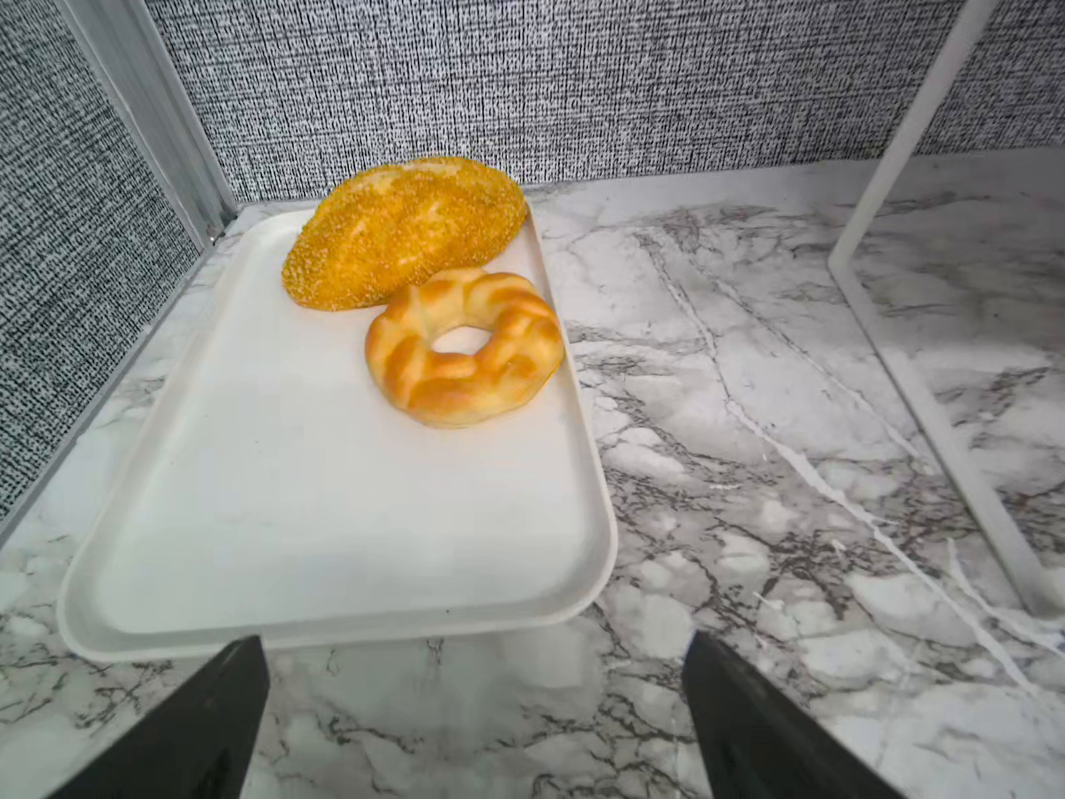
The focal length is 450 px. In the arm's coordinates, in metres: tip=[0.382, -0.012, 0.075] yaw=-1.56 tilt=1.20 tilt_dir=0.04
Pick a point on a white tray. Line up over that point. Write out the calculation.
White tray: pixel (298, 519)
Where the gripper would land: (483, 719)
Gap right in the picture ~ -0.077 m
Gap up in the picture ~ 0.068 m
Picture right, in the arm's axes = (cos(yaw), sin(yaw)) = (cos(-1.56), sin(-1.56)) = (0.011, -1.000)
Picture up, in the arm's axes = (-sin(yaw), cos(yaw)) = (1.000, 0.011)
Move = gap right * picture right + gap up * picture up = -0.077 * (0.011, -1.000) + 0.068 * (1.000, 0.011) = (0.067, 0.078) m
Target = tip + move = (0.382, -0.012) + (0.067, 0.078) = (0.449, 0.066) m
Distance to move = sqrt(0.067**2 + 0.078**2) = 0.103 m
Already lined up (within 0.02 m)? 0.103 >= 0.02, so no
